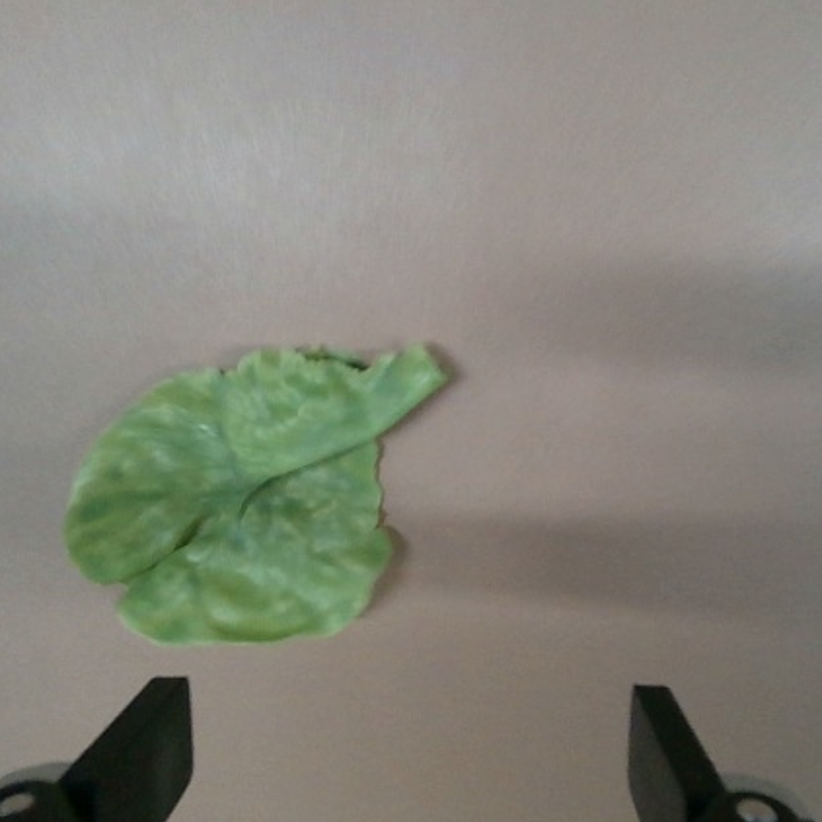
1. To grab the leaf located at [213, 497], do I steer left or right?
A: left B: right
A
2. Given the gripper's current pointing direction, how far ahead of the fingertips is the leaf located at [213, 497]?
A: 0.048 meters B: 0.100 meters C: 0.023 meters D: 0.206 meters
B
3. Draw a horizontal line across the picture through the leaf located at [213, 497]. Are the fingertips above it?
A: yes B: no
B
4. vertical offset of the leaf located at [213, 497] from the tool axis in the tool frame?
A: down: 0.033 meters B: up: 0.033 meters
B
